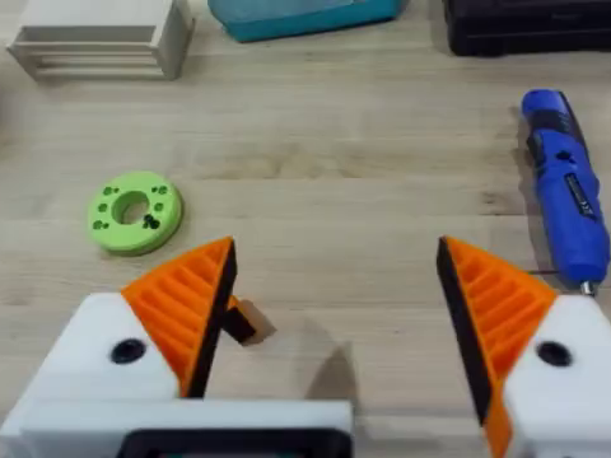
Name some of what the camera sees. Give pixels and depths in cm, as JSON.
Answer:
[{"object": "blue screwdriver", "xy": [567, 188], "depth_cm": 39.9}]

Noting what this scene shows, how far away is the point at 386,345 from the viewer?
39.8cm

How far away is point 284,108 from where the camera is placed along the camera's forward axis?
527 mm

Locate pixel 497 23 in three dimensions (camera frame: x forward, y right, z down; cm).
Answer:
(48.7, 20.6, -22.2)

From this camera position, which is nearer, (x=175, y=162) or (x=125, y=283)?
(x=125, y=283)

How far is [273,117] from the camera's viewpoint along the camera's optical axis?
52.3 centimetres

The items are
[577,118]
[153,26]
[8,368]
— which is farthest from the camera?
[153,26]

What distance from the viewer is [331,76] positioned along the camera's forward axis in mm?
539

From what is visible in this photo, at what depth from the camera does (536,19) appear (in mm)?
480

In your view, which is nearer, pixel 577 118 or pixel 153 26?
pixel 577 118

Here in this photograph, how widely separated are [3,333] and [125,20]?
35.8 centimetres

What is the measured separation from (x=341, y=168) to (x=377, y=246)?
9.5cm

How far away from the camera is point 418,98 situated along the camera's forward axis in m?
0.51

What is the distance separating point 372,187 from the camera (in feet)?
1.54

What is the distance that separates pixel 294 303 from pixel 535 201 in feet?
0.82

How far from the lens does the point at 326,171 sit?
48.3 cm

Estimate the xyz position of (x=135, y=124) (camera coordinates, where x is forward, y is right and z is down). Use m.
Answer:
(0.541, -0.194, -0.120)

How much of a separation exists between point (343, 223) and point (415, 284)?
92mm
